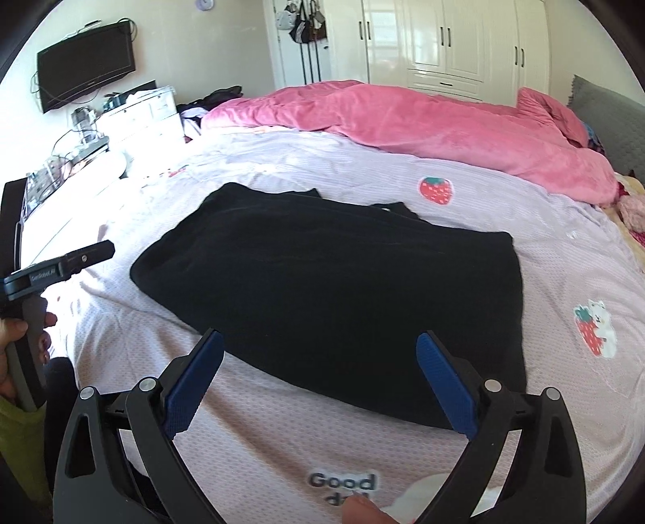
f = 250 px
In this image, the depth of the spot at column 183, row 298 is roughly 0.23 m.
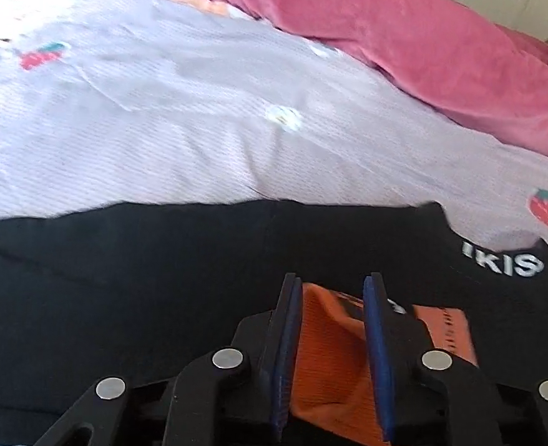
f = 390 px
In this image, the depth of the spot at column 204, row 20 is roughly 0.46 m.
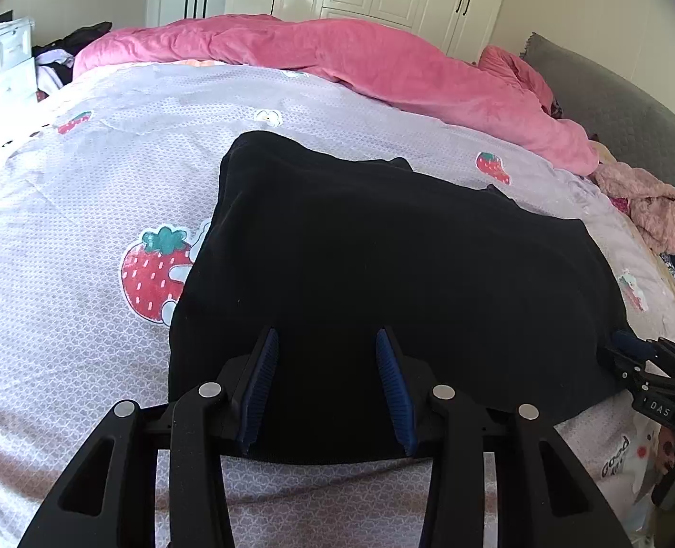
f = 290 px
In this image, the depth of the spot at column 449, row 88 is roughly 0.40 m.
